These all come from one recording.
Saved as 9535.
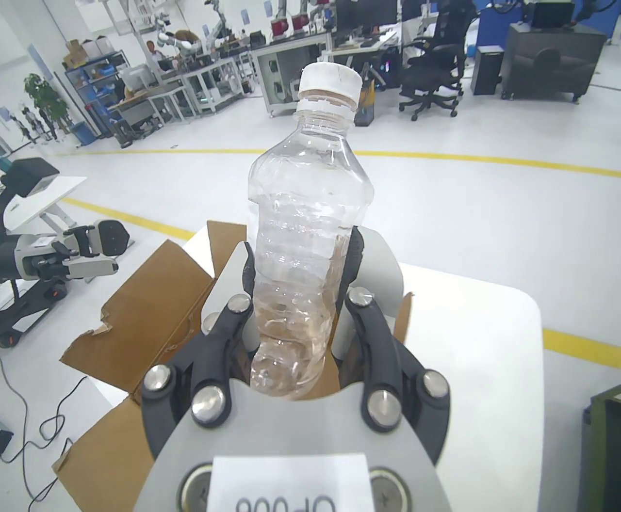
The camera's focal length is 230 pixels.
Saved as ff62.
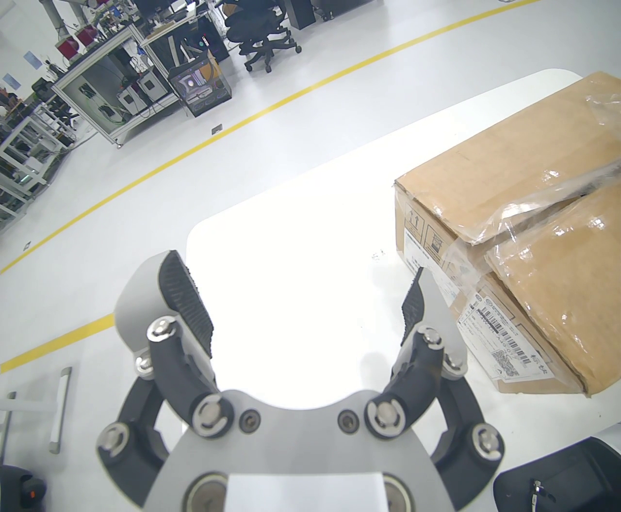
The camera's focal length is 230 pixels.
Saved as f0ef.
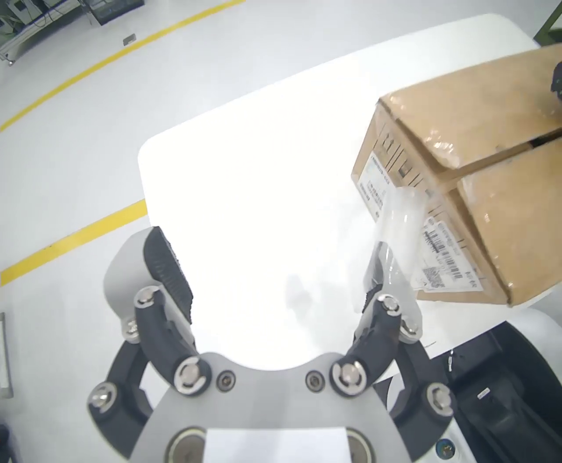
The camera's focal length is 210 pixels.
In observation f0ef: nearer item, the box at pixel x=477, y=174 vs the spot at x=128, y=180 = box at pixel x=477, y=174
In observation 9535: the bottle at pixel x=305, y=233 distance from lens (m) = 0.10
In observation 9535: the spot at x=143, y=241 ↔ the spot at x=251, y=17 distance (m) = 4.94
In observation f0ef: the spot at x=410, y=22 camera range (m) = 1.28
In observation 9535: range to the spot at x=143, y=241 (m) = 1.99
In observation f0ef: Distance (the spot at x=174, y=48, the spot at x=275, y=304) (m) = 2.04
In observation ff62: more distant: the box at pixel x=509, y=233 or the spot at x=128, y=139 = spot at x=128, y=139
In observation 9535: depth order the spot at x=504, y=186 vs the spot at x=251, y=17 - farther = spot at x=251, y=17
